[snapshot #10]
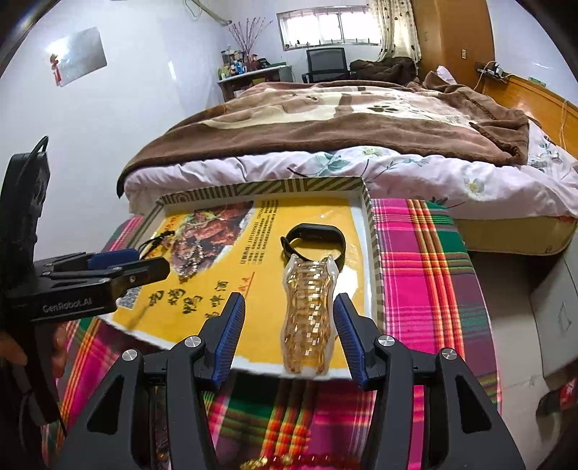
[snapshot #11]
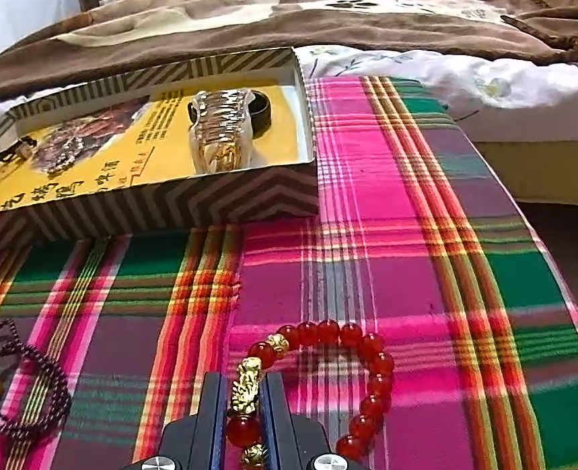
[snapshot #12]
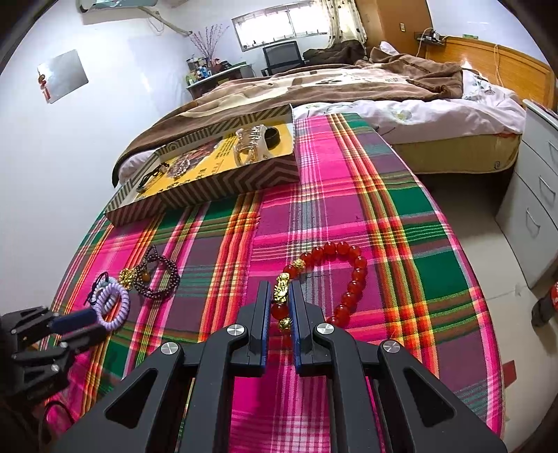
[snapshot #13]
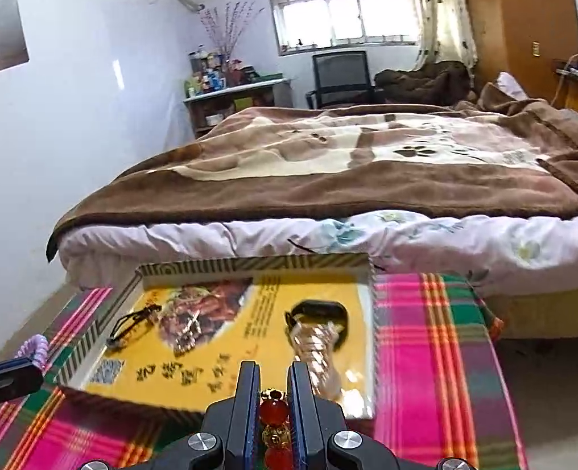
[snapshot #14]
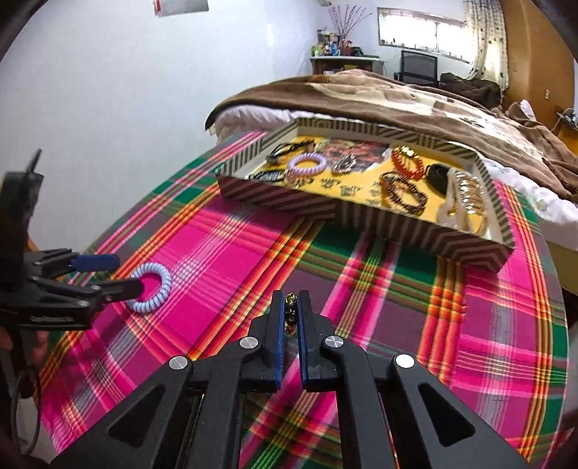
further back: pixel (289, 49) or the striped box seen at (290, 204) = Pixel (289, 49).
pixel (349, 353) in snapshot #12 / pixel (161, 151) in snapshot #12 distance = 52.9cm.
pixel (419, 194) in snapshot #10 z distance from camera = 42.6cm.
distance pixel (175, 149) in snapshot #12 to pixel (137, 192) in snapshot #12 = 14.4cm.
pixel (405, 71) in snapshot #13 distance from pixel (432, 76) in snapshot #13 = 19.2cm.
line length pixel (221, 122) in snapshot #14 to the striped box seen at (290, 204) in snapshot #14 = 74.0cm.
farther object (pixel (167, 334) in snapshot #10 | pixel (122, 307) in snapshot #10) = Pixel (122, 307) in snapshot #10.
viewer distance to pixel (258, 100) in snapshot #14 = 71.3cm.
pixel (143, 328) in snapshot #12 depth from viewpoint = 15.0cm.
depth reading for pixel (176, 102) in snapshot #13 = 242.9cm.
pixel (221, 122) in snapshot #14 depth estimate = 78.3cm.
